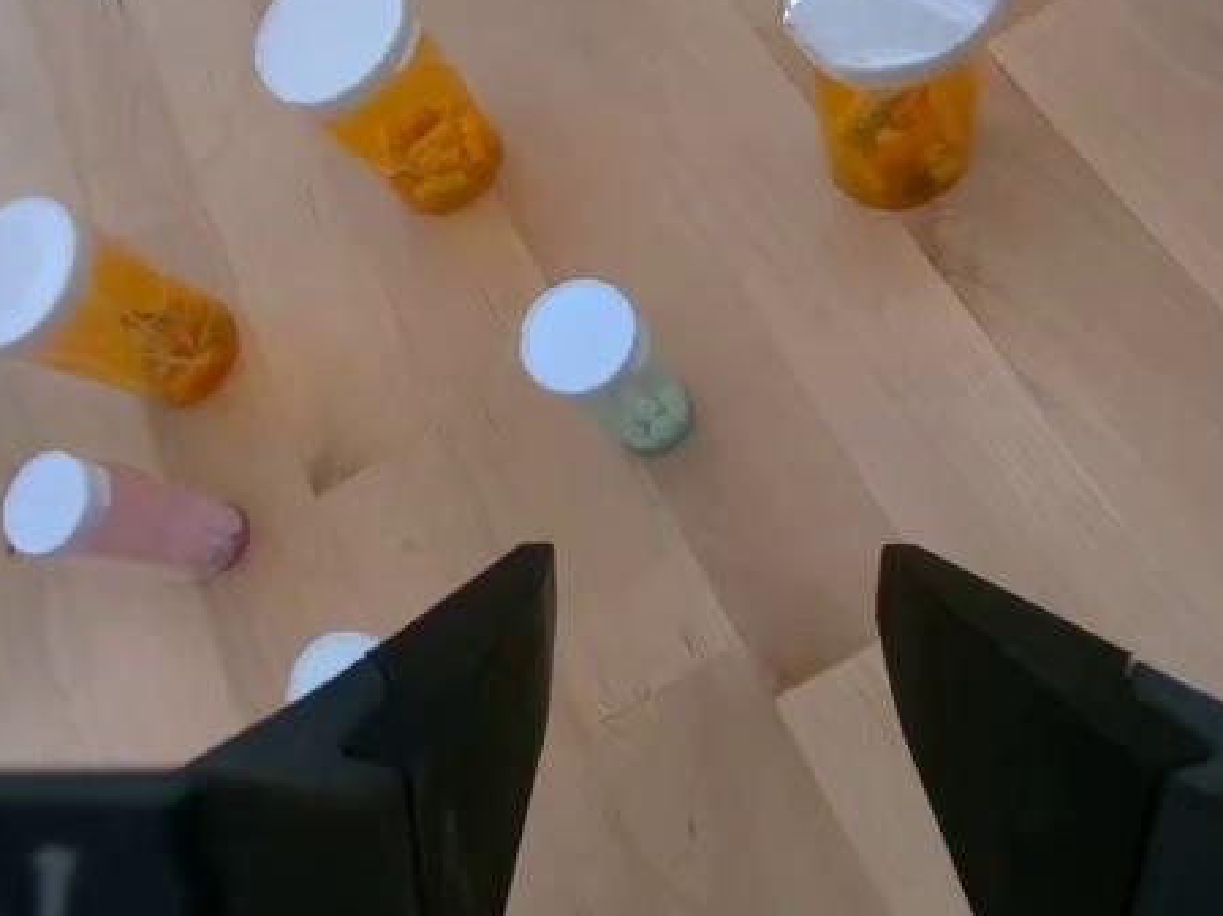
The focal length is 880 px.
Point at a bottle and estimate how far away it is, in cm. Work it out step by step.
Position in the image: (591, 362)
Opposite edges: (576, 402), (648, 331)
Span in pixels = sqrt((648 - 576)^2 + (402 - 331)^2) = 101 px
Real span: about 2.1 cm
Distance from the camera = focal length * real span / span in pixels = 880 * 2.1 / 101 = 18.3 cm
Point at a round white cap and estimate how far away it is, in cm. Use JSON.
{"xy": [23, 265], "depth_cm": 23.5}
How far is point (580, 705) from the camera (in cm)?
22.9
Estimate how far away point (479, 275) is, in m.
0.272
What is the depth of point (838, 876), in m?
0.202
